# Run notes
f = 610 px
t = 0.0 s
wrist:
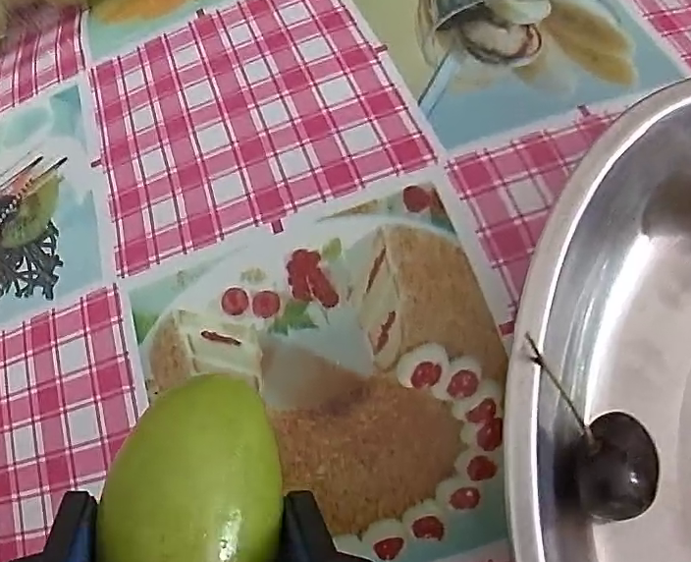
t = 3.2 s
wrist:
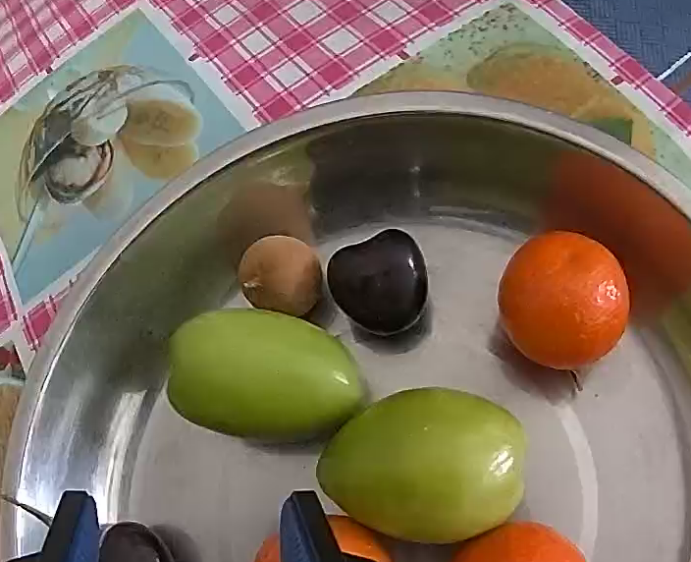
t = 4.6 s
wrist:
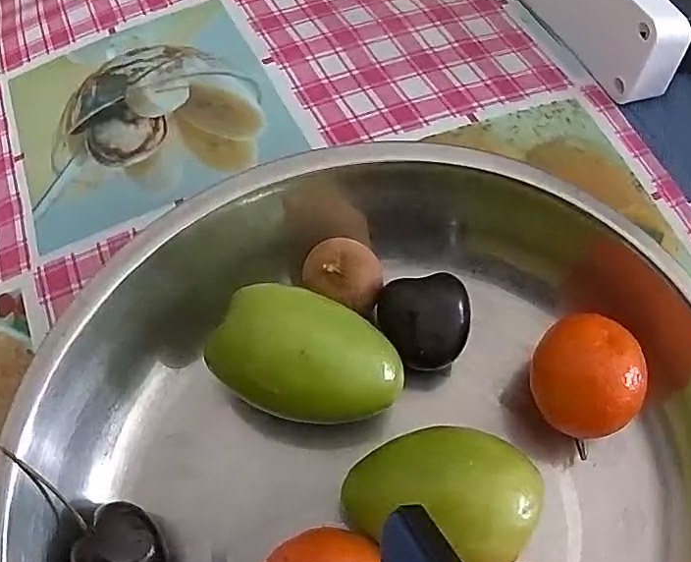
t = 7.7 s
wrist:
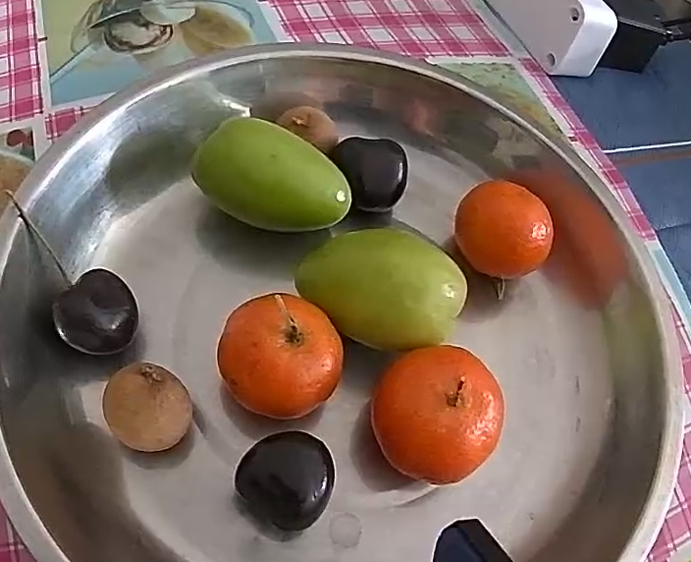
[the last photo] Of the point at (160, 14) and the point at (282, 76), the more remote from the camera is the point at (160, 14).
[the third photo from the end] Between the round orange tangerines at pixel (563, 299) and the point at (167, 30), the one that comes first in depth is the round orange tangerines at pixel (563, 299).
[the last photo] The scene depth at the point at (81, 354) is 18.1 cm.
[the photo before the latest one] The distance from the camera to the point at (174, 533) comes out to 16.4 cm.
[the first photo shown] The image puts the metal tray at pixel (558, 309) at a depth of 15.0 cm.
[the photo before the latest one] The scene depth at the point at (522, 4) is 28.3 cm.
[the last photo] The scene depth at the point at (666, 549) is 18.7 cm.
